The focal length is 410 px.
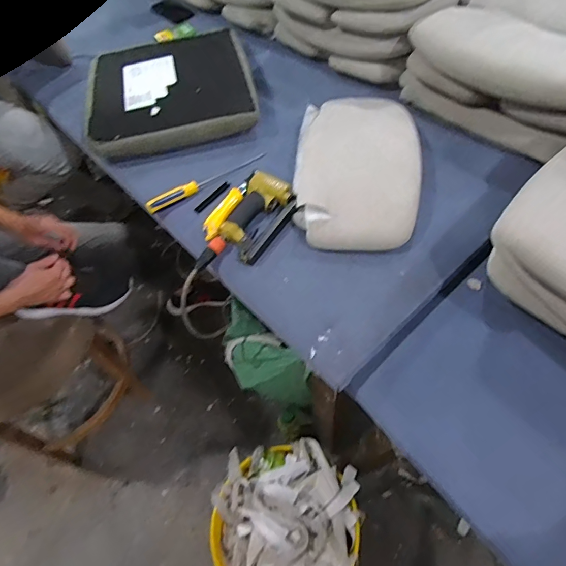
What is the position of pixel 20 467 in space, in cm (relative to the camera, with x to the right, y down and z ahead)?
(-87.4, 61.5, 135.3)

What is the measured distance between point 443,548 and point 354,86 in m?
1.29

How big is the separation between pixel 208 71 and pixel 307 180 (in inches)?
18.02

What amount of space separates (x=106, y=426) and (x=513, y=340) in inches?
48.47

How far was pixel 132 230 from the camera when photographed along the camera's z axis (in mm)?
1885

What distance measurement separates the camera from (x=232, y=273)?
0.75 metres

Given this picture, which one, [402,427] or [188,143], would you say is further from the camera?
[188,143]

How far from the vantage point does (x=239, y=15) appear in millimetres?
1230

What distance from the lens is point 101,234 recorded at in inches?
41.83

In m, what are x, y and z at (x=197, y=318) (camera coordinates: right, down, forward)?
(-0.327, 0.135, 1.549)

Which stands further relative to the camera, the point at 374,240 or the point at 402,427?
the point at 374,240

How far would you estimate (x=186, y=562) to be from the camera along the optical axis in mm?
1164

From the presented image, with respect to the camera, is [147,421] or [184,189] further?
[147,421]

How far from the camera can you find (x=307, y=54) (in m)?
1.13

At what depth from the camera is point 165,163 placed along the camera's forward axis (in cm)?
95.6

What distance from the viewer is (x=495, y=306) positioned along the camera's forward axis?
71.7cm

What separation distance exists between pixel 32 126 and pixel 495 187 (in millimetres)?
1276

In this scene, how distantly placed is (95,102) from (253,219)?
545 millimetres

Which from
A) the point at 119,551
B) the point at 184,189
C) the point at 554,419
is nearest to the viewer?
the point at 554,419

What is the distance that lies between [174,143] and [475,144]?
2.240ft

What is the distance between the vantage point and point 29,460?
4.458 ft

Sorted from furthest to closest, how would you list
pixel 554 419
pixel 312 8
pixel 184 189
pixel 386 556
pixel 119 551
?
pixel 119 551
pixel 386 556
pixel 312 8
pixel 184 189
pixel 554 419

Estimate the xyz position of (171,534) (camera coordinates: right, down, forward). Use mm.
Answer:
(-328, 739, 1195)
